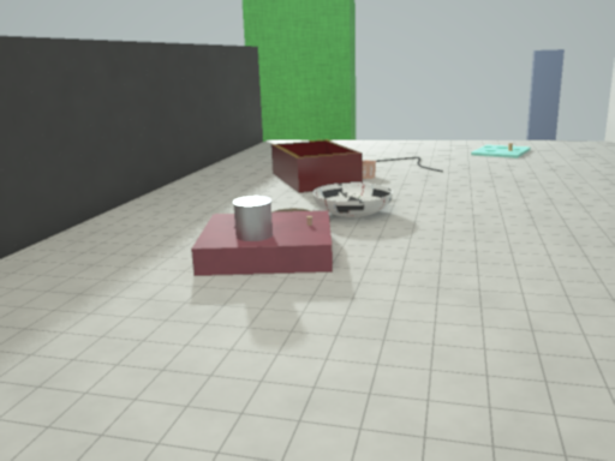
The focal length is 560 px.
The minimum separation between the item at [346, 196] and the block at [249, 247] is 5.6 cm.
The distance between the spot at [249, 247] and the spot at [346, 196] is 39.0 cm.
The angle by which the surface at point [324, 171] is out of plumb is 0°.
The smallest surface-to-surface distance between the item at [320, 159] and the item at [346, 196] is 13.2 cm.
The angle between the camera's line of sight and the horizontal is 17°.
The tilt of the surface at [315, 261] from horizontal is 90°.
